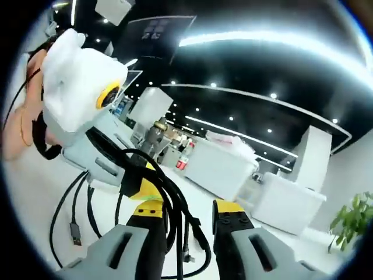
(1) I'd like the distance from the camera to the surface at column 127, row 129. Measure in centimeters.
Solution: 174.3cm
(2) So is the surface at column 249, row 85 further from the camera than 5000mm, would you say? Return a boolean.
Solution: false
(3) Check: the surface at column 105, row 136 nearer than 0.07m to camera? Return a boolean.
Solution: false
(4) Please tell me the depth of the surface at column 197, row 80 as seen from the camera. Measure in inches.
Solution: 130.3in
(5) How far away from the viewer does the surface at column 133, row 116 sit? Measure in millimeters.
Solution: 4327mm
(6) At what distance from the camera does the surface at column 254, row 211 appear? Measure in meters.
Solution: 0.468m
